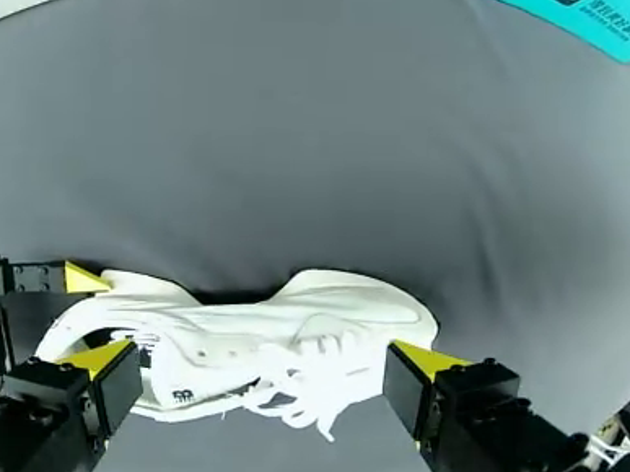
(1) Compute the depth of pixel x=220, y=33 in camera coordinates. In cm, please. Round it.
Solution: ~24 cm.
(2) Camera-to-pixel x=354, y=380 range in cm? Round it.
Solution: ~21 cm.
(3) Next: pixel x=430, y=303 or pixel x=261, y=163, which is closer to the camera?
Solution: Pixel x=261, y=163.
(4) Guess how far pixel x=175, y=445 is from the lens. In cm, please. Round it.
Solution: ~27 cm.
(5) What distance separates pixel x=261, y=163 from pixel x=220, y=33 in cm? Round it.
Solution: ~12 cm.
(6) At what distance from the camera does pixel x=437, y=67 appear in cm? Round it.
Solution: ~28 cm.
(7) What's the distance between pixel x=437, y=67 and pixel x=430, y=303 in cm? Round it.
Solution: ~22 cm.
(8) What is the depth value of pixel x=420, y=166 in cm? Round it.
Solution: ~29 cm.
